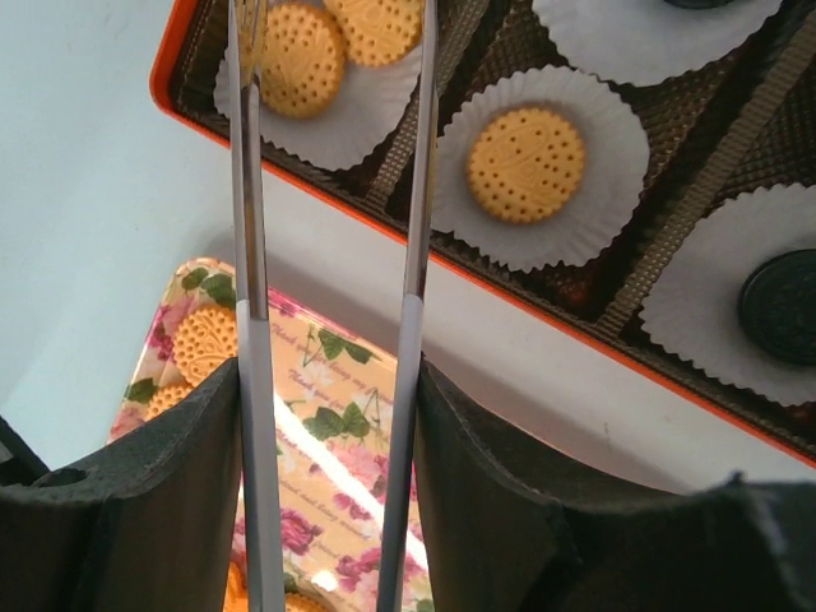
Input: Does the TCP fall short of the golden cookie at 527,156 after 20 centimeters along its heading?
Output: no
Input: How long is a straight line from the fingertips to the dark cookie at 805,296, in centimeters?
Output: Distance is 19.7 centimeters.
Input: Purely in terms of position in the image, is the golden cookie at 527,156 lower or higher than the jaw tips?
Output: In the image, the golden cookie at 527,156 appears higher than the jaw tips.
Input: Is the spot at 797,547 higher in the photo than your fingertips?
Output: No.
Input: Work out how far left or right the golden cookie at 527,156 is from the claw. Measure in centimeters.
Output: About 8.3 centimeters to the right, I think.
